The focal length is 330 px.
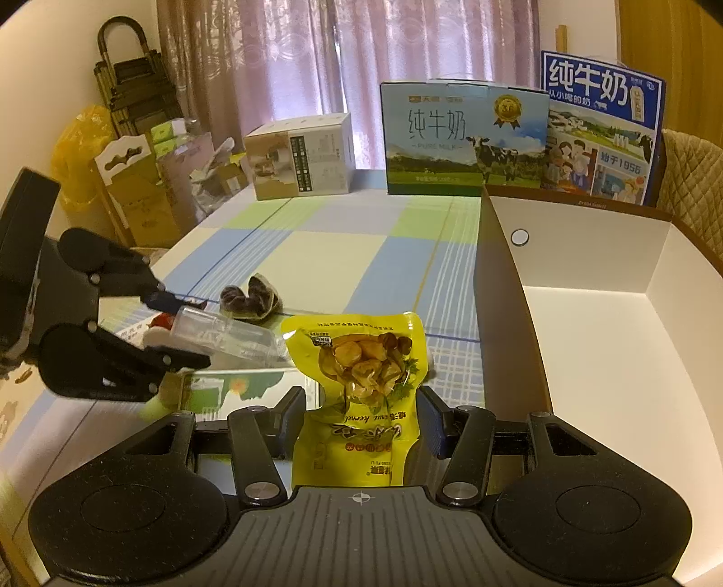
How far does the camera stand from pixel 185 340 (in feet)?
0.778

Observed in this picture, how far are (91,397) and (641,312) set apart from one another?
20.10 inches

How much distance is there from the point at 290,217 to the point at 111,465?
521 millimetres

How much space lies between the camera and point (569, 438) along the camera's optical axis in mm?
71

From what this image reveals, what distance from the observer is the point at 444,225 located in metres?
0.468

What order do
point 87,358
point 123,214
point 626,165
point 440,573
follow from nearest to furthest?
point 440,573 < point 87,358 < point 626,165 < point 123,214

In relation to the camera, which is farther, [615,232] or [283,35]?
[283,35]

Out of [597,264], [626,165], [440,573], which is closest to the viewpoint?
[440,573]

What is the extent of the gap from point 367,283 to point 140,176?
3.513 feet

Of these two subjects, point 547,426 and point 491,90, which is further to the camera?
point 491,90

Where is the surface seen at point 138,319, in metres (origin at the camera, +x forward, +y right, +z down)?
(0.372, -0.289, 0.009)

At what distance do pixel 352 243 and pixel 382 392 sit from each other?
33.4 cm

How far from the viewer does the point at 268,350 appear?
250 millimetres

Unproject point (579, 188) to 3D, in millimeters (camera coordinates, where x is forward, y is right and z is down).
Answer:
(481, 386, -221)

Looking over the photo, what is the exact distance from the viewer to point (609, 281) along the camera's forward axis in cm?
31.7

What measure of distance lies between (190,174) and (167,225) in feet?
0.667

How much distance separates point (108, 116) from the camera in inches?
39.55

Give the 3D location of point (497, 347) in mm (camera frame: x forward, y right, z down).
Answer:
(216, 92, 24)

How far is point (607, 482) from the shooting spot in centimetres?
5.0

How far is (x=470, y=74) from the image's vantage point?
1.073m

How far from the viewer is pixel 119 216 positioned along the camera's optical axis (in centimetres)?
109.5

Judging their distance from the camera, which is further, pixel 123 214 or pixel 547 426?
pixel 123 214

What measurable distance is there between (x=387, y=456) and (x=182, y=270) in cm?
43.1
